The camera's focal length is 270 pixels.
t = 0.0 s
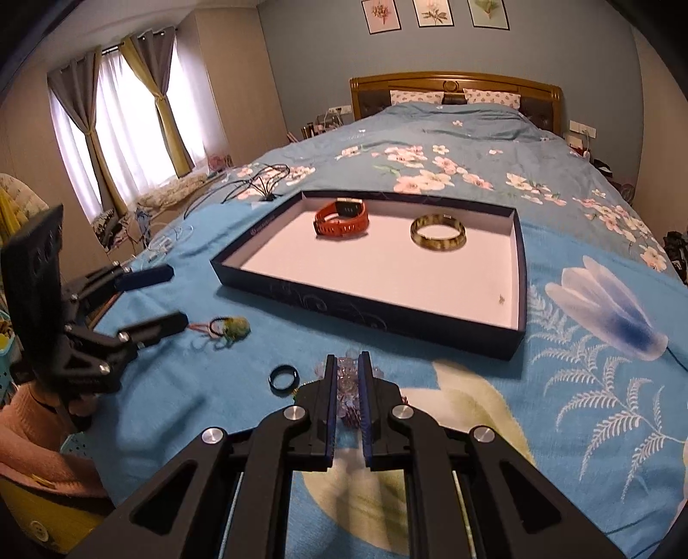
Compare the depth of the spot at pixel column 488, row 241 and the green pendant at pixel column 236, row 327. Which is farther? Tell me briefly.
The spot at pixel column 488, row 241, by depth.
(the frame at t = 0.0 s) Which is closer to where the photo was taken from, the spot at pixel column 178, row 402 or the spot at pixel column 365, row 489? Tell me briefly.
The spot at pixel column 365, row 489.
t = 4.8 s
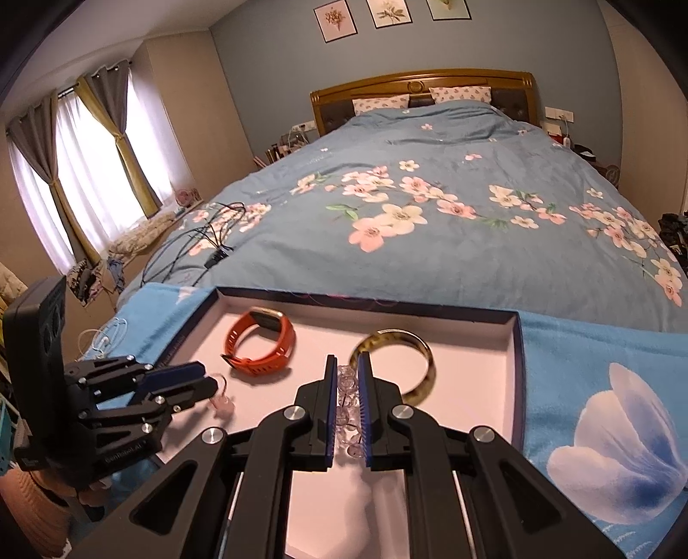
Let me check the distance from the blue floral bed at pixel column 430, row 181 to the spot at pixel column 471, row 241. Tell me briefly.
~33.1 centimeters
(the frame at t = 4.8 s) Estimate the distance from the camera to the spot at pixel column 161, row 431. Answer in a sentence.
The camera is 11.5 centimeters from the spot at pixel column 161, row 431.
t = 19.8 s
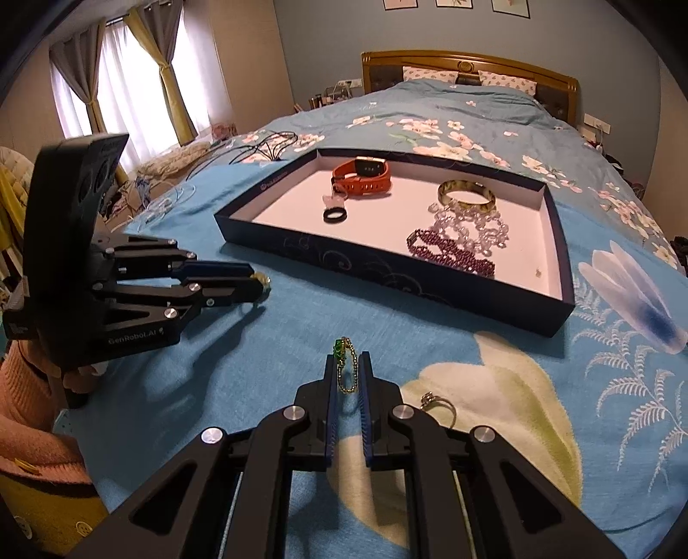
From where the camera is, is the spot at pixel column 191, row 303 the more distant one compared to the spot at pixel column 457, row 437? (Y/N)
Y.
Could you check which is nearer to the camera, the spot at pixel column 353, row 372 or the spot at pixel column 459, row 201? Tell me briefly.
Going with the spot at pixel column 353, row 372.
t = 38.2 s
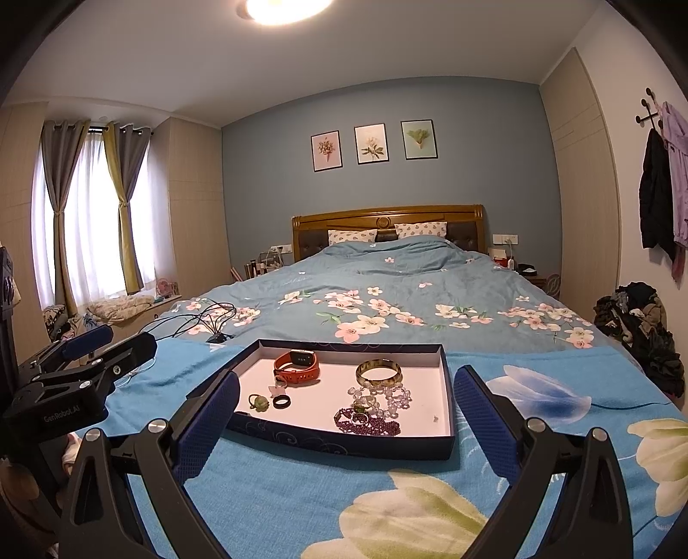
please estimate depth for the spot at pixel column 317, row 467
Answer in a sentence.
I'd say 20.4 centimeters.
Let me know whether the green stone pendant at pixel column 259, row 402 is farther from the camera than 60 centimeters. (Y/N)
N.
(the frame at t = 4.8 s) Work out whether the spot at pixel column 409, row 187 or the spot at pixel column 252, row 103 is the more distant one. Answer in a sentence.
The spot at pixel column 252, row 103 lies farther out.
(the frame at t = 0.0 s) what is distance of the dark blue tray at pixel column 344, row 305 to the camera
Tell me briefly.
Depth: 19.6 centimeters.
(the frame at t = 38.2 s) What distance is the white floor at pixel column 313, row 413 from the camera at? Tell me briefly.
About 28.3 centimeters.
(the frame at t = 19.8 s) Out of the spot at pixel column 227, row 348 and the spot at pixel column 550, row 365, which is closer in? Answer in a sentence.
Pretty sure it's the spot at pixel column 550, row 365.
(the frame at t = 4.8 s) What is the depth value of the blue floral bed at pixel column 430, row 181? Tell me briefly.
About 62.8 centimeters from the camera.
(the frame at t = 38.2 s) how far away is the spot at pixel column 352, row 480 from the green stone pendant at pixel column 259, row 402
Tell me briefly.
Roughly 15.5 centimeters.
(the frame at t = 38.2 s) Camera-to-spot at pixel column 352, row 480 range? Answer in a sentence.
The spot at pixel column 352, row 480 sits about 18.7 centimeters away.
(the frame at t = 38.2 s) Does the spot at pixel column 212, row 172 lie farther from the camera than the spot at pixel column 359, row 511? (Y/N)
Y.
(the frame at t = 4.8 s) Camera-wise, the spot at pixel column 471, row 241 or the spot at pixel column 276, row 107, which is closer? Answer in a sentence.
The nearer one is the spot at pixel column 471, row 241.
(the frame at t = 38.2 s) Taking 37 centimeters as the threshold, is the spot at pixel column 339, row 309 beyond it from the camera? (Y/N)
Y.
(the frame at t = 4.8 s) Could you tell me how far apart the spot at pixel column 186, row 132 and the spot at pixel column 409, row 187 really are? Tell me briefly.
Around 231.7 centimeters.
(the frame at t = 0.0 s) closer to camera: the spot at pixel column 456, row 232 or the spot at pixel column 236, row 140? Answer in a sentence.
The spot at pixel column 456, row 232 is closer.
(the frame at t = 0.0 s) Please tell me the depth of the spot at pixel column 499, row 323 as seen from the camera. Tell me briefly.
Approximately 17.8 centimeters.
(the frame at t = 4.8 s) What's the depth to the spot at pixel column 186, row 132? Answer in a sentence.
I'd say 172.9 centimeters.
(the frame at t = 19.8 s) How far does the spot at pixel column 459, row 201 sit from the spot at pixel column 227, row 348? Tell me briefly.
Somewhere around 22.9 centimeters.
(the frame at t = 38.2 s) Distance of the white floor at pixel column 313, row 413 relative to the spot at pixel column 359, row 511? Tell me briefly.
Around 14.0 centimeters.
